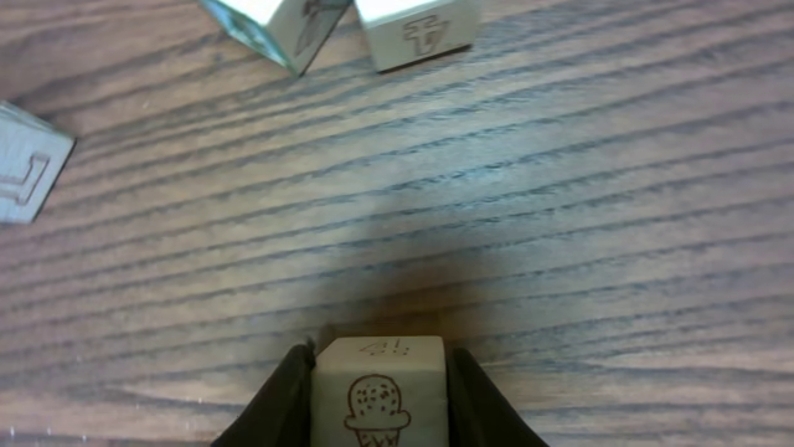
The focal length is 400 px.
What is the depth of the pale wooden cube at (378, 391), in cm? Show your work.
Real size ≈ 2.8 cm
Edges: (312, 391), (446, 391)
Apparent size = 446 − 312 = 134 px
Depth = focal length × real size ÷ apparent size = 400 × 2.8 ÷ 134 = 8.4 cm
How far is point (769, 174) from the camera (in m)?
0.111
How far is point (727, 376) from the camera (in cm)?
10.8
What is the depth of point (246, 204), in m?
0.124
